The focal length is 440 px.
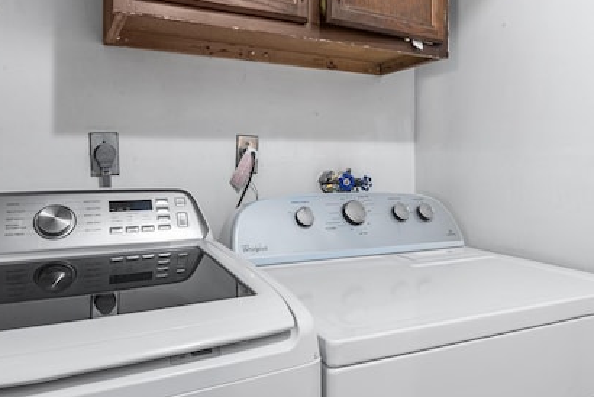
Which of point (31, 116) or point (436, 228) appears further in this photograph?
point (436, 228)

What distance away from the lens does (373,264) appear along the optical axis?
1.12 metres

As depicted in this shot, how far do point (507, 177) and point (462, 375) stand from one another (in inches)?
30.2

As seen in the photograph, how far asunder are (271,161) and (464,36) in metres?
0.76

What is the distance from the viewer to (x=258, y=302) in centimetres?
64

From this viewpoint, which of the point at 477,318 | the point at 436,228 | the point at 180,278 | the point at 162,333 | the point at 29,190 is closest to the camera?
the point at 162,333

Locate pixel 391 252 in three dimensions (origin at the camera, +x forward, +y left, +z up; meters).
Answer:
(1.24, -0.27, -0.15)

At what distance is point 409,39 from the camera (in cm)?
124

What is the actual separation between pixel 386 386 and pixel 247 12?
85cm

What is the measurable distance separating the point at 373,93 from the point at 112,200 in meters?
0.96

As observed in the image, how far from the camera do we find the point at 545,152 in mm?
1181

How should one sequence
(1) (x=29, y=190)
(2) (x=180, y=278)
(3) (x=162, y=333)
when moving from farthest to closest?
(1) (x=29, y=190) > (2) (x=180, y=278) > (3) (x=162, y=333)

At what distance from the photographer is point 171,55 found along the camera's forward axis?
126cm

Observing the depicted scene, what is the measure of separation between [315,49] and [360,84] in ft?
0.98

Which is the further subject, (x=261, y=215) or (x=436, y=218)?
(x=436, y=218)

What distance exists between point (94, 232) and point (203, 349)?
582 mm

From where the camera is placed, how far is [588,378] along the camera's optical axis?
2.76 ft

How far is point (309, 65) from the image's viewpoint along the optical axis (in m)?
1.44

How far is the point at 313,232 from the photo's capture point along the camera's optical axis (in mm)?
1181

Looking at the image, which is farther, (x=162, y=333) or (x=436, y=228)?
(x=436, y=228)

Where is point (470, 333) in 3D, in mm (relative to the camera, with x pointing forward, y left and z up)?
(715, -282, -218)

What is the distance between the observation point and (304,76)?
56.7 inches

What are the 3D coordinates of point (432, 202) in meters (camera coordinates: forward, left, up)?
(1.41, -0.44, -0.01)
